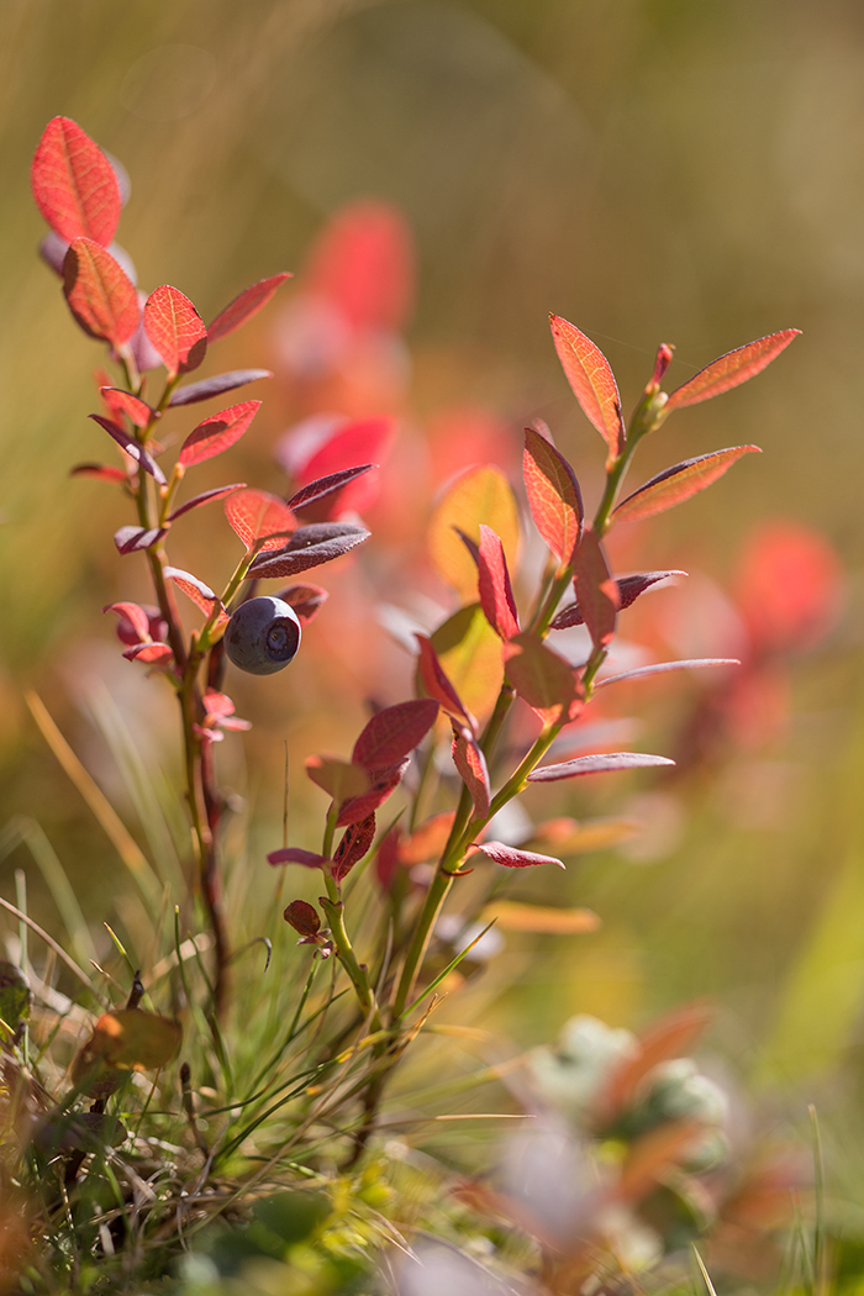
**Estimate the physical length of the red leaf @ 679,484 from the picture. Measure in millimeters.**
17 mm

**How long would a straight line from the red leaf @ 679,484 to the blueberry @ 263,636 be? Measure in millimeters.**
48 mm

